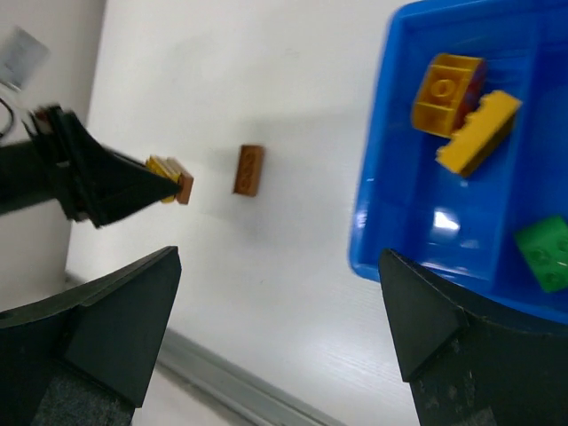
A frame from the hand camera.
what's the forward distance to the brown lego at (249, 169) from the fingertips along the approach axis 23.4 cm
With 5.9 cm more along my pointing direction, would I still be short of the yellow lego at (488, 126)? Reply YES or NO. YES
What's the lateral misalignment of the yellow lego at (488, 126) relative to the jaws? 14.7 cm to the right
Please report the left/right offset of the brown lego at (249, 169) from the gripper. 4.7 cm to the left
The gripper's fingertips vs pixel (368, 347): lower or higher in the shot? higher
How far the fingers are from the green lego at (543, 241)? 19.7 cm
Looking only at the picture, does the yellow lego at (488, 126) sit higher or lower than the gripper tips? higher
